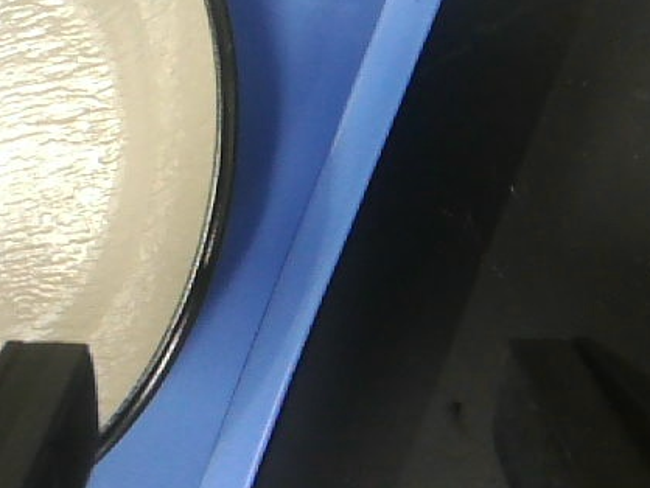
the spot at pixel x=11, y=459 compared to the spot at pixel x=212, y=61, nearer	spot at pixel x=11, y=459
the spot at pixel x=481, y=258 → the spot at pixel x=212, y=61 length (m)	0.088
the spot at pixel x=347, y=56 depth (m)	0.221
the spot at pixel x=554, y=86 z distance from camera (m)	0.202
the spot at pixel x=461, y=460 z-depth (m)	0.206
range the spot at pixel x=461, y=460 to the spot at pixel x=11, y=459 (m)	0.146
